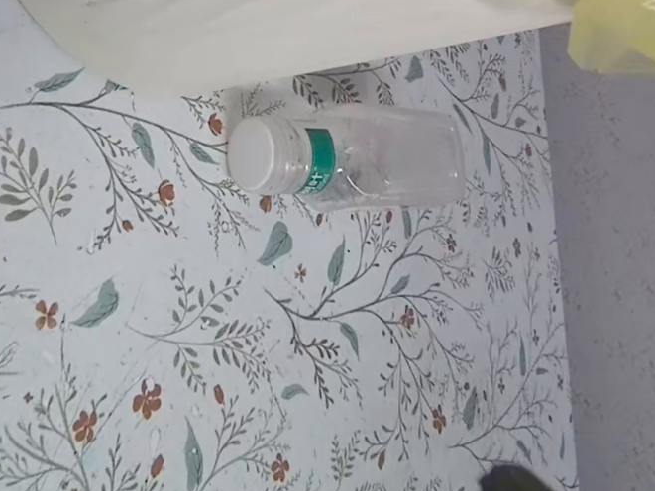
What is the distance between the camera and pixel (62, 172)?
11.2 inches
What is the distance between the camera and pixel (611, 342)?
31.5 inches
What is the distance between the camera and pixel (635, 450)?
30.9 inches
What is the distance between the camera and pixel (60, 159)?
11.2 inches
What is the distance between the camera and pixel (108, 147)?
12.0 inches
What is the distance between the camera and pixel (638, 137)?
31.3 inches
